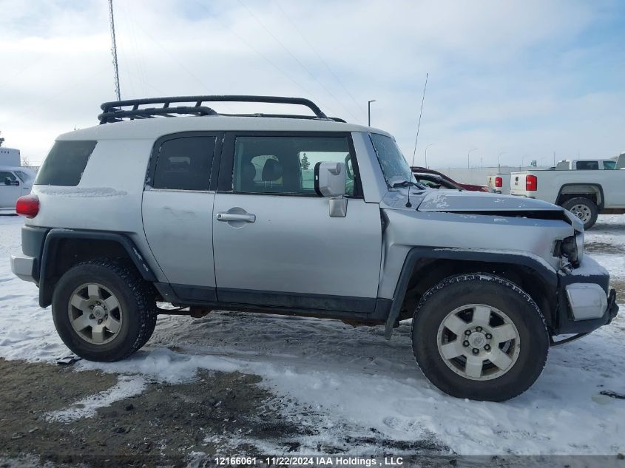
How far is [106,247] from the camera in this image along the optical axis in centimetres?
404

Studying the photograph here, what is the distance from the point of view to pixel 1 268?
7684 mm

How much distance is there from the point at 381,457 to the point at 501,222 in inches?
65.1

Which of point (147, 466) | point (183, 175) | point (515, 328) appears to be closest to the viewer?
point (147, 466)

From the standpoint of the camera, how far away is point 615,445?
2.74 m

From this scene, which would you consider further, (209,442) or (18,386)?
(18,386)

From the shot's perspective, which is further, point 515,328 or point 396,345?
point 396,345

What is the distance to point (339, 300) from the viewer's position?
11.6 ft

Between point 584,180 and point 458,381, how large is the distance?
1036 cm

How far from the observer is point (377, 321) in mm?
3582

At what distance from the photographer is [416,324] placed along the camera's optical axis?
332cm

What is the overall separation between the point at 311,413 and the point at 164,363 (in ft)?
4.74

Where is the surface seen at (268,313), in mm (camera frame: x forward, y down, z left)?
(3795, 619, 341)

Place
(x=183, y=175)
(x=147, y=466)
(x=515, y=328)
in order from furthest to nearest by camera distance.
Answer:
(x=183, y=175) > (x=515, y=328) > (x=147, y=466)

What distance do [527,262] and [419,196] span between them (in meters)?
0.93

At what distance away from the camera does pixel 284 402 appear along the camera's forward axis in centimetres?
328

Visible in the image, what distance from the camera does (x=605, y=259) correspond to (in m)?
8.01

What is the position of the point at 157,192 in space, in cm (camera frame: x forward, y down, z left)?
(380, -32, 122)

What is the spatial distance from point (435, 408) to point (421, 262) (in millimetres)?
962

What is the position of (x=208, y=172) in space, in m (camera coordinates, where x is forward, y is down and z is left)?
(3.76, -0.47, 0.80)

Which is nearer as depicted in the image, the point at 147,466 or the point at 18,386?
the point at 147,466

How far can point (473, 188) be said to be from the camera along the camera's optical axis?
1163cm

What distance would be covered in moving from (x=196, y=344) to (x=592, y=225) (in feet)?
36.2
